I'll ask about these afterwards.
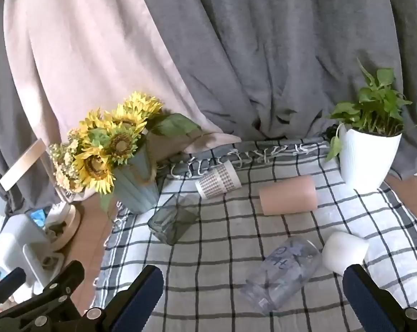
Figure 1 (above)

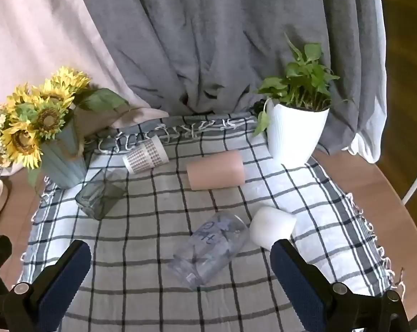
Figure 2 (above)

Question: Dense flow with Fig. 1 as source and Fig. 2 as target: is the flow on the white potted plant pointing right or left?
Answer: Left.

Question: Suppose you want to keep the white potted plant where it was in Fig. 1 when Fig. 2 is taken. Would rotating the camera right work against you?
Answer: Yes.

